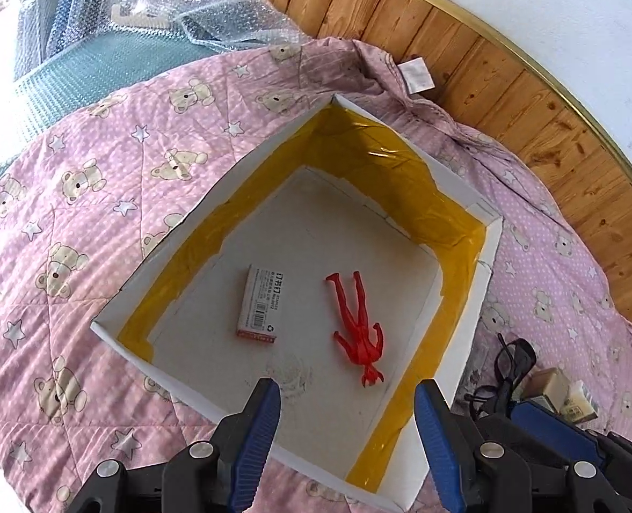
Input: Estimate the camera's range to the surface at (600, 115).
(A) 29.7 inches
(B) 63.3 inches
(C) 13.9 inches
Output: C
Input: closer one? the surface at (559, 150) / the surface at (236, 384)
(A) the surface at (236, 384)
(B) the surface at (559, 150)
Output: A
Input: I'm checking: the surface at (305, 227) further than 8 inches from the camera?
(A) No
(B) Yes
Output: B
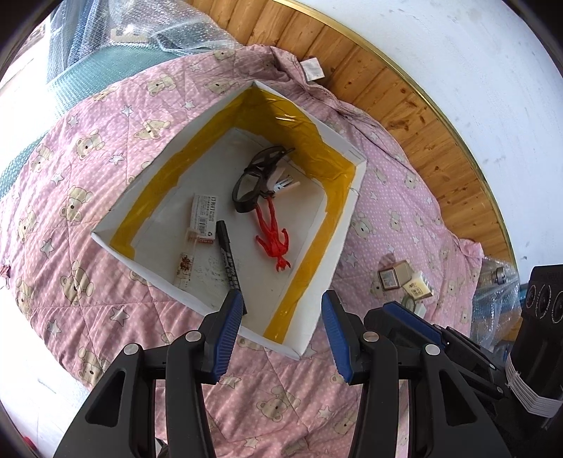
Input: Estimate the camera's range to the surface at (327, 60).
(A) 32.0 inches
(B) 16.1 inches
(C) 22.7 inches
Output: B
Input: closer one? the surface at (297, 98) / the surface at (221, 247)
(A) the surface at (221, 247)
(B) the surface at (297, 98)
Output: A
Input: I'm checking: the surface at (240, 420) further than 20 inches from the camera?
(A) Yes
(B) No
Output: B
